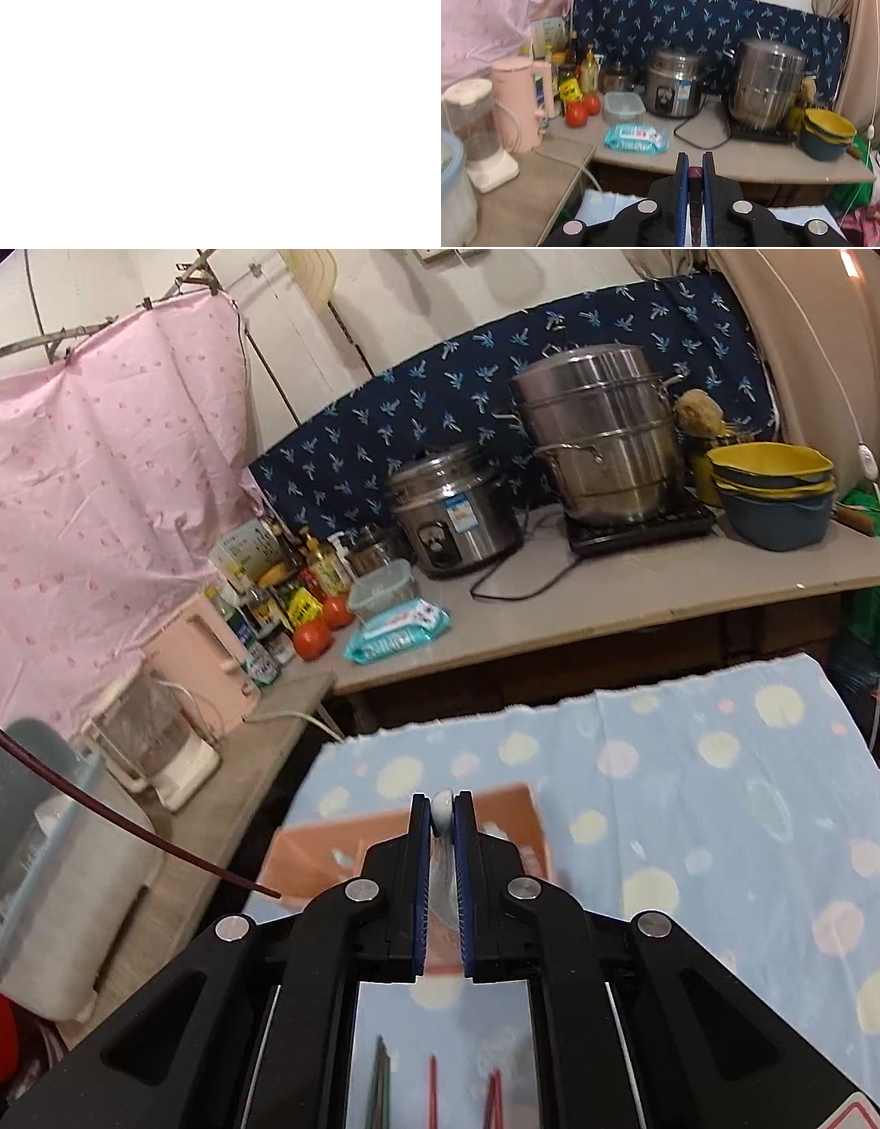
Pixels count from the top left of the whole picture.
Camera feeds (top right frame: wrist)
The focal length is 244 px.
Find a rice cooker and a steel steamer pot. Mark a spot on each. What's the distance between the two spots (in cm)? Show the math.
Rice cooker: pixel (675, 88), depth ≈ 91.7 cm
Steel steamer pot: pixel (768, 88), depth ≈ 84.7 cm
Offset across the image ≈ 33.7 cm
Depth offset = 91.7 - 84.7 = 7.0 cm
Straight-line distance = sqrt(offset across the image^2 + depth offset^2) = sqrt(33.7^2 + 7.0^2) = 34.4 cm
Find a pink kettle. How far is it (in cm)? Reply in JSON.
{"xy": [522, 104], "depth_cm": 52.1}
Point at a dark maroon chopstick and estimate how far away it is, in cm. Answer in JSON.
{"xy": [696, 219], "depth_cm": 10.7}
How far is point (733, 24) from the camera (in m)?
1.112
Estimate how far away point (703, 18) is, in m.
1.104
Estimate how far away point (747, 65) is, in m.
0.868
